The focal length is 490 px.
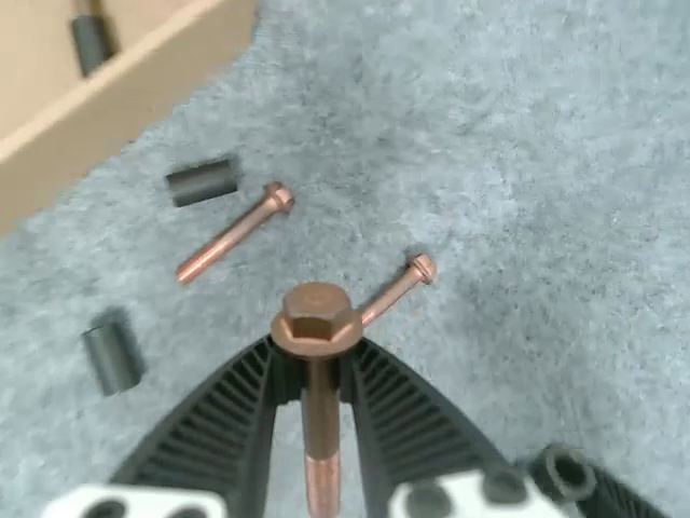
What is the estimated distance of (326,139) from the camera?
285 mm

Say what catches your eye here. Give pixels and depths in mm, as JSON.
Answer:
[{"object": "copper bolt", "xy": [312, 330], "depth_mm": 116}, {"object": "dark sleeve", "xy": [91, 40], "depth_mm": 240}]

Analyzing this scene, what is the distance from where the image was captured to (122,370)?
0.791 feet

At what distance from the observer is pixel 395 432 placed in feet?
0.299

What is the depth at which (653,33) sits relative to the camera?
34.1 cm

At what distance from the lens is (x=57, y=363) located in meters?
0.248

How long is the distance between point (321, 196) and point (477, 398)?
0.156 meters

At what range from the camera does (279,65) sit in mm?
280

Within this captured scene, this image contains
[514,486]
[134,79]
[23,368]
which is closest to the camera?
[514,486]

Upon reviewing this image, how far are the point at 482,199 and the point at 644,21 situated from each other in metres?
0.181

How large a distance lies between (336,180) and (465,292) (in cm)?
10.5

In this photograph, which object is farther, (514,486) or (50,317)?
(50,317)

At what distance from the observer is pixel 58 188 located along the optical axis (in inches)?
9.68

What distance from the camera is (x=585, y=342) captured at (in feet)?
1.051

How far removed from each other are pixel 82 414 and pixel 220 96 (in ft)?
0.601

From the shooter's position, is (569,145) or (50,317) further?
(569,145)

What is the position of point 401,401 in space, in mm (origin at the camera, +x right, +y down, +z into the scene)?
(12, 29, 99)

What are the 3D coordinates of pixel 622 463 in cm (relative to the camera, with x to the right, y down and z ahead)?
(18.5, 13.6, 32.3)
